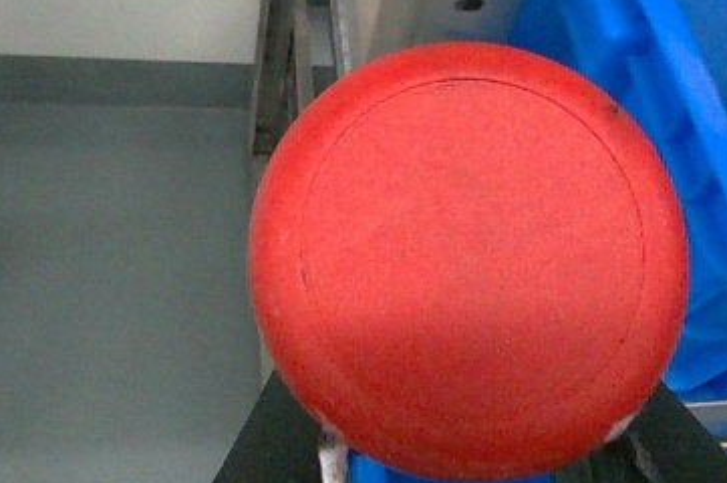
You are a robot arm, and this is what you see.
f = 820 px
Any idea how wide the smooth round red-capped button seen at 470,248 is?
It's about 1.4 inches across.
